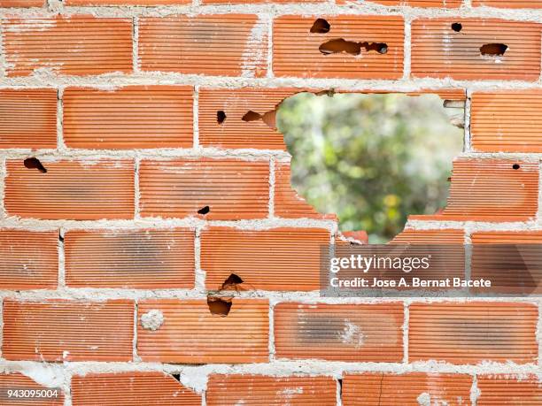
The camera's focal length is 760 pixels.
So how long's the small hole in brick at 351,47? No need to be exact. roughly 13 centimeters
How far back from the lens is the small hole in brick at 351,47? No need to be exact. roughly 139 centimeters
How far is the orange brick at 205,333 from where the picture was taken? No need to be exact. roughly 140 centimeters
